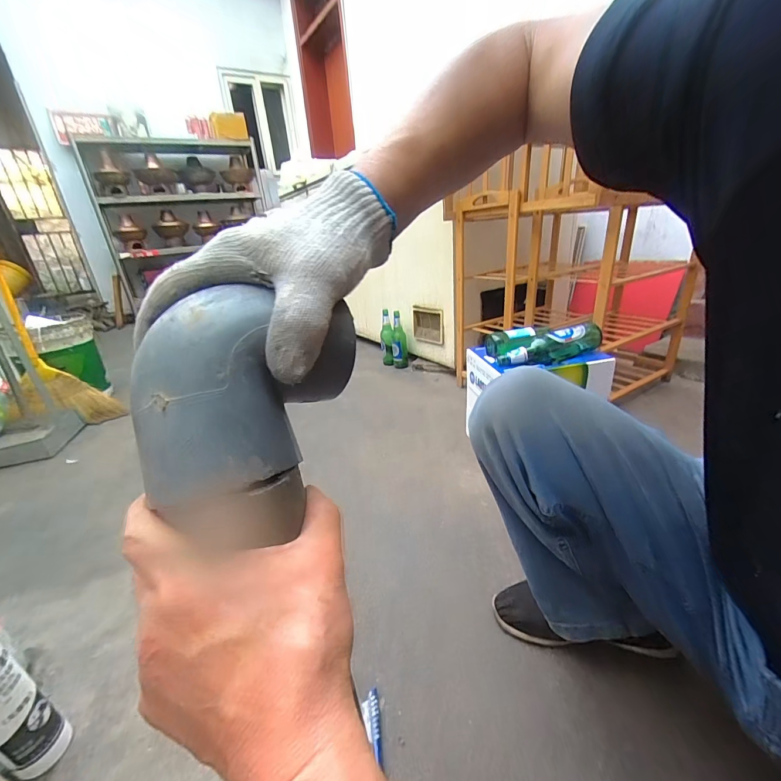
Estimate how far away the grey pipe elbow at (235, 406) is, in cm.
19.6
